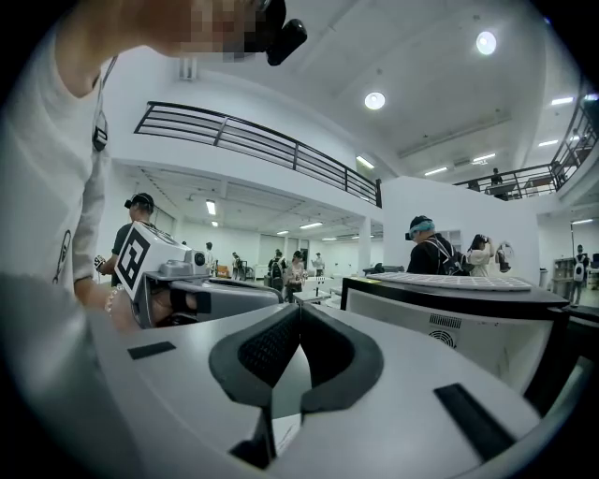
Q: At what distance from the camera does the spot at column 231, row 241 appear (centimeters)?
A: 657.1 cm
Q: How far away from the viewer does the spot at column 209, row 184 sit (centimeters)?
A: 277.1 cm
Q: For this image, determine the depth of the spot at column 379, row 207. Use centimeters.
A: 412.0 cm
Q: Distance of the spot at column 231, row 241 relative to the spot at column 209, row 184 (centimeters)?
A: 428.0 cm
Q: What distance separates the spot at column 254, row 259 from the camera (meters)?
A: 7.150 m
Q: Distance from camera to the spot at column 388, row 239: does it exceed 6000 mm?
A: No
